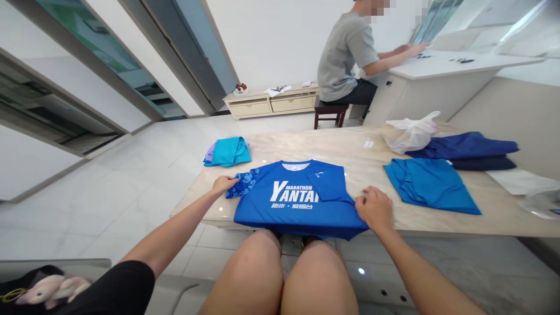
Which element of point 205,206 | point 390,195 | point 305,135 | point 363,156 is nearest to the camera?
point 205,206

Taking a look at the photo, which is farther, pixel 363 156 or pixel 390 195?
pixel 363 156

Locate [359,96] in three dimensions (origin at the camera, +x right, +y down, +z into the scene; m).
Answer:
(0.659, -0.657, 1.100)

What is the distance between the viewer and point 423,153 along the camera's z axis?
56.1 centimetres

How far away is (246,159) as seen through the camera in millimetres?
729

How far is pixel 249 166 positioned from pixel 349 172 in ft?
1.571

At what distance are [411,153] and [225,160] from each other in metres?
0.874

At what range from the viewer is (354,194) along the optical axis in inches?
19.38

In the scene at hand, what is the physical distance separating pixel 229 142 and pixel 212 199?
435 mm

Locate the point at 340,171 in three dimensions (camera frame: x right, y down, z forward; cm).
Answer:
(27.0, 7.6, 58.4)

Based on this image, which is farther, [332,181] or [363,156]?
[363,156]

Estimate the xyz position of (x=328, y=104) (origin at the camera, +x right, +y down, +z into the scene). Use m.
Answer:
(0.435, -0.619, 1.176)

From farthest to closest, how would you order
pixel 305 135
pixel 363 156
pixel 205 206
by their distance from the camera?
pixel 305 135 > pixel 363 156 > pixel 205 206

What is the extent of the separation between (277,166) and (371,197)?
0.393m

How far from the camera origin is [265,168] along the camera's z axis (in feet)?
2.194

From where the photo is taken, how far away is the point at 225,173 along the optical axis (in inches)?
27.76

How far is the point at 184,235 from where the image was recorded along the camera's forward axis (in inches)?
12.75

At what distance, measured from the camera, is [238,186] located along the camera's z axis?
61.4 cm

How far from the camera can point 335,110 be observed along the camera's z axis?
1.204 meters

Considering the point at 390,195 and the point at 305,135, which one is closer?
the point at 390,195

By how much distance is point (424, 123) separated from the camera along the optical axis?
1.763 ft

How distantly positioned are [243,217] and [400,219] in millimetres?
501

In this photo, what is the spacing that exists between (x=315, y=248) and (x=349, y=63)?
1.287 meters
